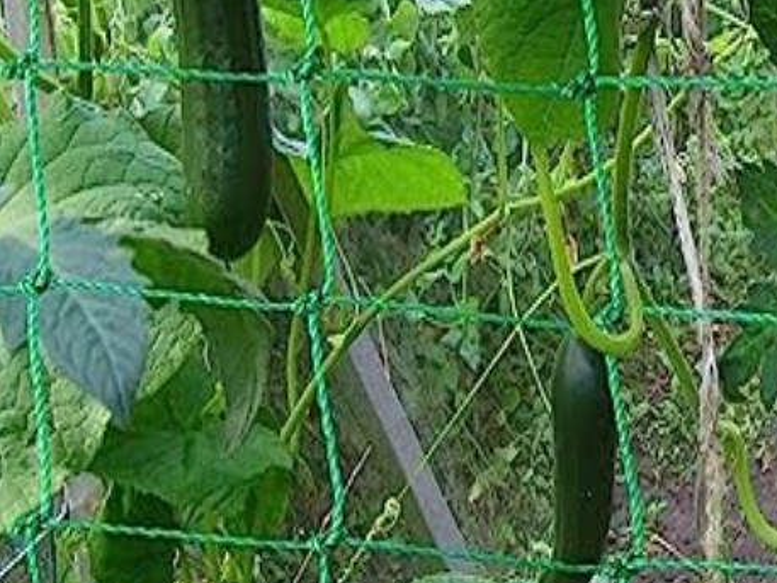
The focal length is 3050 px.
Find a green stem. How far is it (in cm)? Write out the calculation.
Position in the image: (417, 276)
Endpoints: (281, 432), (648, 130)
Apparent size = sqrt((648 - 281)**2 + (432 - 130)**2) = 475 px
Real size ~ 26.6 cm
Distance = focal length * real size / apparent size = 3050 * 26.6 / 475 = 170.8 cm
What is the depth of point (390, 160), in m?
1.777
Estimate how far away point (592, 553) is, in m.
1.476
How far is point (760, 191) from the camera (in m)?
1.489
